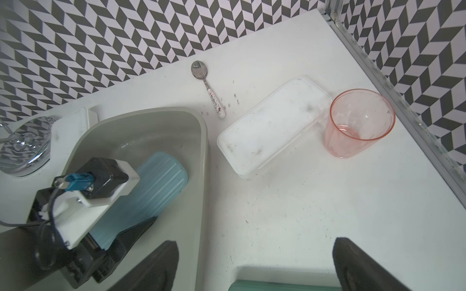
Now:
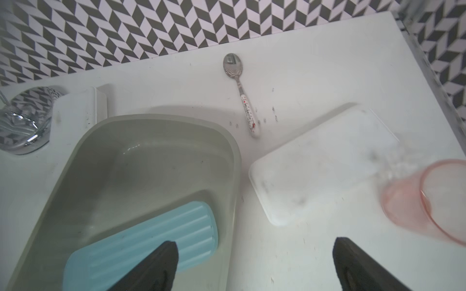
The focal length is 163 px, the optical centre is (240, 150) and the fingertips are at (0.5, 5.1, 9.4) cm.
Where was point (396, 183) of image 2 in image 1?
[329, 123]
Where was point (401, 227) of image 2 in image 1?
[341, 158]
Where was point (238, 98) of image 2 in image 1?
[206, 93]
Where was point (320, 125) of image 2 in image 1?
[268, 96]
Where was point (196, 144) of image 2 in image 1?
[175, 133]
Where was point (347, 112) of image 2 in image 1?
[288, 82]
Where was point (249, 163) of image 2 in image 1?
[217, 135]
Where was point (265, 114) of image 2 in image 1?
[228, 100]
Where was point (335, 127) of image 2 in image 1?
[280, 95]
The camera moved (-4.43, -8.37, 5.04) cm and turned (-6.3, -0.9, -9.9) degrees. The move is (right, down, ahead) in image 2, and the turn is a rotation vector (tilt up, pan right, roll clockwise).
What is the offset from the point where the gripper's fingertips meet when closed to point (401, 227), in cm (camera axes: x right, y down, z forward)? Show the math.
Match in image 1: (341, 158)
Lens distortion: small
Corrected for the turn = (341, 158) rotated by (6.3, 0.9, 9.9) degrees = (343, 158)
Parallax in y = 158 - 227 = -69 px
Pixels from centre = 158 - 150 = 8 px
Depth = (focal length × move down - pixels from centre × move ahead) / parallax = (163 × (-8.37) - 8 × 5.04) / (-69) = (-1364.31 - 40.32) / (-69) = -1404.63 / (-69) = 20.4 cm
Right of the camera ≈ 20.1 cm
Down from the camera ≈ 9.0 cm
Offset = (right, down, depth) - fingertips = (20.1, 9.0, 20.4) - (0.5, 5.1, 9.4) = (19.6, 3.9, 11.0) cm
Between the fingers? no
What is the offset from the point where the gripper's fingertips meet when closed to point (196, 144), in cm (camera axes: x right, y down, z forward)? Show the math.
Match in image 1: (175, 133)
Lens distortion: small
Corrected for the turn = (175, 133) rotated by (6.3, 0.9, 9.9) degrees = (182, 104)
Parallax in y = 104 - 144 = -40 px
Pixels from centre = 104 - 150 = -46 px
Depth = (focal length × move down - pixels from centre × move ahead) / parallax = (163 × (-8.37) - (-46) × 5.04) / (-40) = (-1364.31 - (-231.84)) / (-40) = -1132.47 / (-40) = 28.3 cm
Right of the camera = (x - centre x) × depth / focal length = (196 - 240) × 28.3 / 163 = -7.6 cm
Down from the camera = (y - centre y) × depth / focal length = (144 - 150) × 28.3 / 163 = -1.0 cm
Offset = (right, down, depth) - fingertips = (-7.6, -1.0, 28.3) - (0.5, 5.1, 9.4) = (-8.1, -6.1, 18.9) cm
Between the fingers? no
